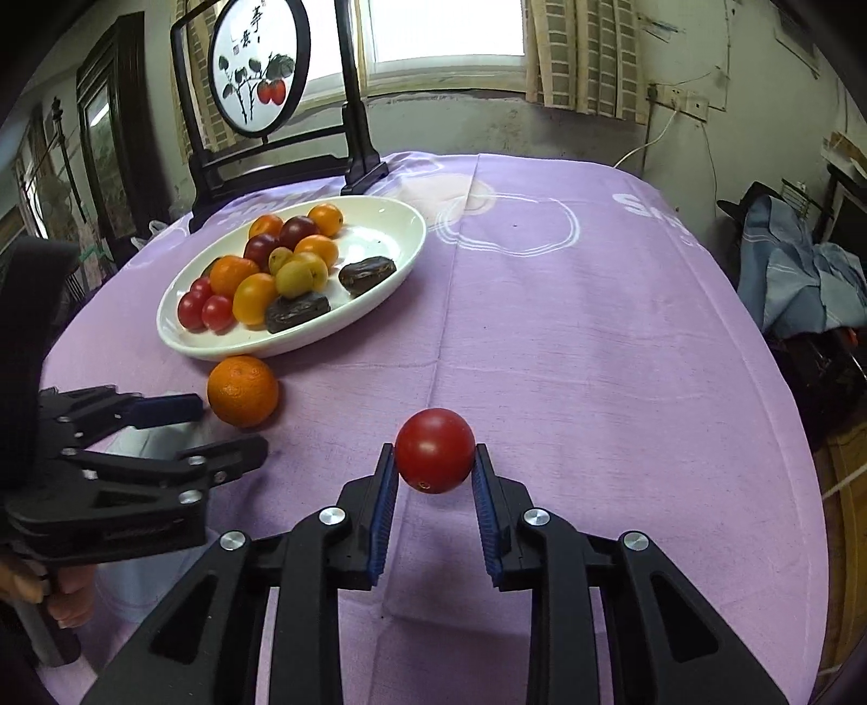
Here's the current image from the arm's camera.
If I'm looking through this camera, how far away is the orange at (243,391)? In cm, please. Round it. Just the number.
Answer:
16
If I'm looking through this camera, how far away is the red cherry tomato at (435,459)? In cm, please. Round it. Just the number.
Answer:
11
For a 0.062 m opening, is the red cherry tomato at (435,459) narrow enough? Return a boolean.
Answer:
True
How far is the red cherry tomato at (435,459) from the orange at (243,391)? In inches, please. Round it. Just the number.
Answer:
5
